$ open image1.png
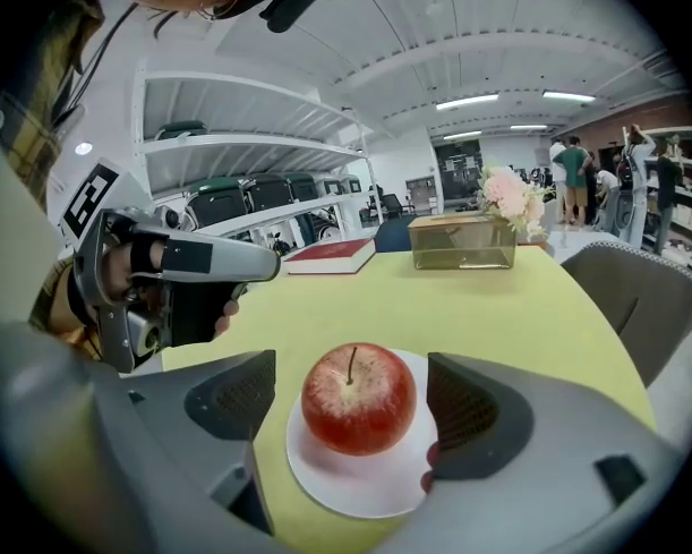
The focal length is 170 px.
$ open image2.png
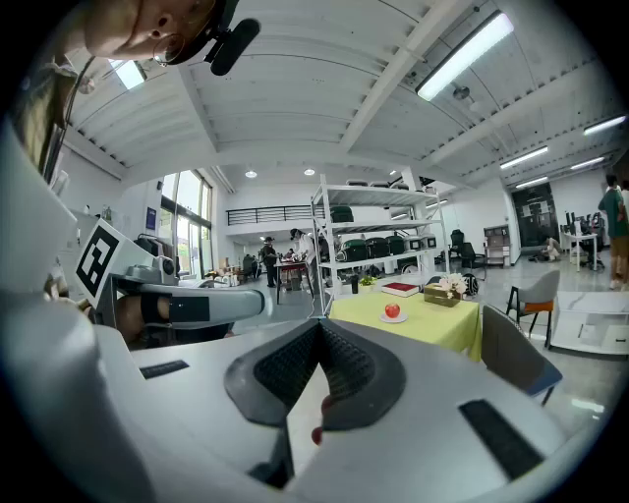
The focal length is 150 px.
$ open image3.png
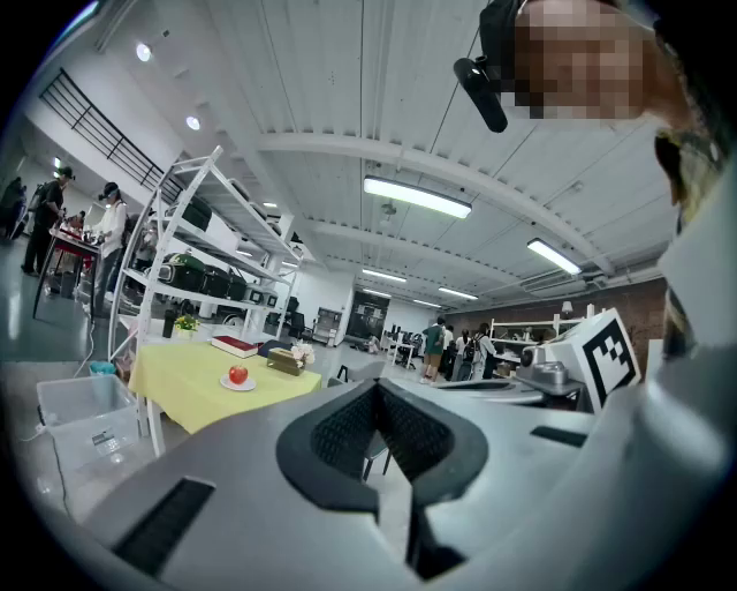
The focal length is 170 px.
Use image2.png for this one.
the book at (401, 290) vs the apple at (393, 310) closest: apple
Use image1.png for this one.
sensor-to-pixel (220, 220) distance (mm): 678
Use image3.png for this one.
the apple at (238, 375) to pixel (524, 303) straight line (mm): 5211
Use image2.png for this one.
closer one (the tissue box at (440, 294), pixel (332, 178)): tissue box at (440, 294)
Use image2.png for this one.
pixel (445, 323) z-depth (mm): 531
